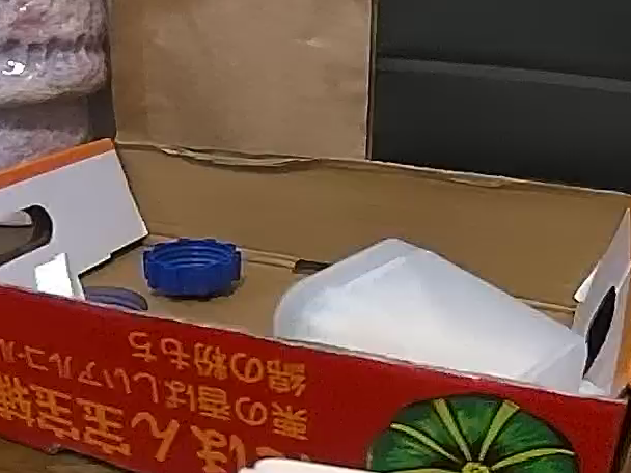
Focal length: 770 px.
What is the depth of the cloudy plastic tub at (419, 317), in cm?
25.1
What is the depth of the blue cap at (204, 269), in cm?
42.4
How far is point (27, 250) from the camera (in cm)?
41.2
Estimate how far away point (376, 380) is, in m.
0.206
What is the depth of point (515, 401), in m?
0.192
